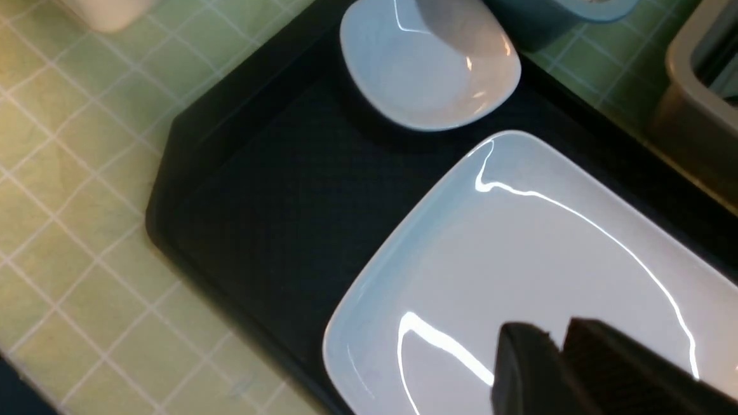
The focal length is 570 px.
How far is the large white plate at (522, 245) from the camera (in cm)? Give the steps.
Physical size ≈ 24.8 cm
Edges: (341, 303), (693, 254)
Apparent size = √((693 - 341)² + (303 - 254)²) = 355 px
Distance = focal length × physical size / apparent size = 570 × 24.8 / 355 = 39.8 cm
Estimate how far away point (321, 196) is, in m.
0.404
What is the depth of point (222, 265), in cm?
38.3
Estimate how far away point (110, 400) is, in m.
0.354
